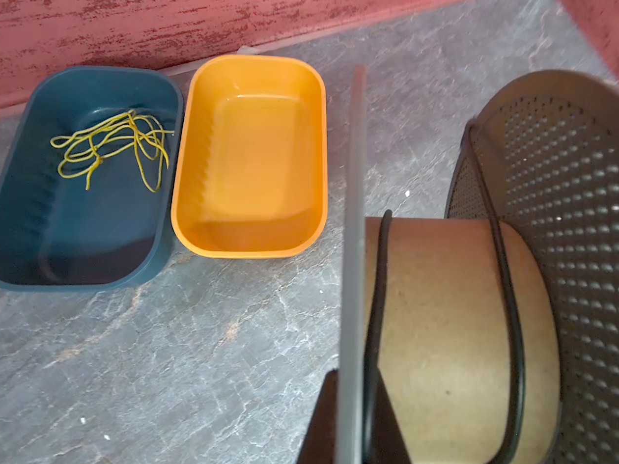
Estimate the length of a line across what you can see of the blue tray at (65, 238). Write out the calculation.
Real size ≈ 24.3 cm
Opposite edges: (72, 290), (89, 66)
Size in the image = √((89 - 72)² + (290 - 66)²) = 225 px
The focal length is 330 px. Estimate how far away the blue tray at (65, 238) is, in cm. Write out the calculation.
Distance = focal length × real size / size in the image = 330 × 24.3 / 225 = 35.6 cm
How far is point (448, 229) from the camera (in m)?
0.121
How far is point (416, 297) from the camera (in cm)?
10.3
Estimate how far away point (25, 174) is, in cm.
36.0
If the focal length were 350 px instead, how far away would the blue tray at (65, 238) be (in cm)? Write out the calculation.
Distance = focal length × real size / size in the image = 350 × 24.3 / 225 = 37.8 cm
